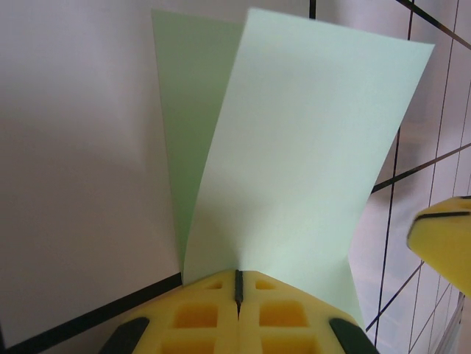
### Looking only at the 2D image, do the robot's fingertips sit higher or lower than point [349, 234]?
In the 2D image, the robot's fingertips appear lower than point [349, 234].

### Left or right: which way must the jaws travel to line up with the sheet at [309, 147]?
From what I can see, right.

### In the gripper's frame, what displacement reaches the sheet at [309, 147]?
You'd move 2.7 cm right, 3.4 cm up and 3.6 cm forward.

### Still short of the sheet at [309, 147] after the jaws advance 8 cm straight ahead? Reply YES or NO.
NO

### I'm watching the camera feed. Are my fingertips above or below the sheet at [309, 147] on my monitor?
The fingertips appear below the sheet at [309, 147] in the picture.

